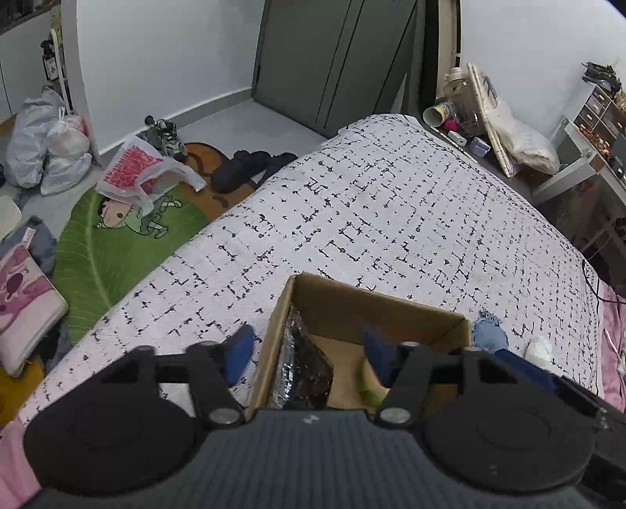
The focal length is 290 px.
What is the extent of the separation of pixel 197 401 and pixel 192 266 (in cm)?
24.7

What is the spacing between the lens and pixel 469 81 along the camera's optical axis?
0.623 meters

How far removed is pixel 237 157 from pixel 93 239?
1.938 ft

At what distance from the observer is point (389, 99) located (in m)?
1.045

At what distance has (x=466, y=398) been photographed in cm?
6.1

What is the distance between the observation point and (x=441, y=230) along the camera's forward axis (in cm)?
40.1

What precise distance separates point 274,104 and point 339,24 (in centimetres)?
58.3

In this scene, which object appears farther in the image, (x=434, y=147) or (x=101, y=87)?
(x=101, y=87)

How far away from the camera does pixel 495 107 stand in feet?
2.084

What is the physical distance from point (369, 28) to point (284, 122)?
2.108ft

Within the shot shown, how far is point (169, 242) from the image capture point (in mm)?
815

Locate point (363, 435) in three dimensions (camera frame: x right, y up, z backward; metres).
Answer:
(0.011, -0.037, -0.053)

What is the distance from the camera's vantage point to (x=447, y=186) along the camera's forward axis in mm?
481

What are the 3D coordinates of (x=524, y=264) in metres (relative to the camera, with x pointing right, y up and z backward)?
(0.377, -0.004, -0.413)

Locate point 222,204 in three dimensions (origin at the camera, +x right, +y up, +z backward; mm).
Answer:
(-293, 191, -931)

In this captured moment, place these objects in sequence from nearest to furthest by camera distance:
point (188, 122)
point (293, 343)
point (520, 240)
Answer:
point (293, 343) < point (520, 240) < point (188, 122)

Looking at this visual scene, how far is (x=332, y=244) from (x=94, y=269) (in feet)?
2.491

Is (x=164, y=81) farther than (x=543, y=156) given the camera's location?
Yes

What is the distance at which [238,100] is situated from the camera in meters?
1.353

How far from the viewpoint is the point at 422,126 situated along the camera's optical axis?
701 mm

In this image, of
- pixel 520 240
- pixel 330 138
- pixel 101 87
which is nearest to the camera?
pixel 520 240

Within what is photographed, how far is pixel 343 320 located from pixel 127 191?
88.2 cm
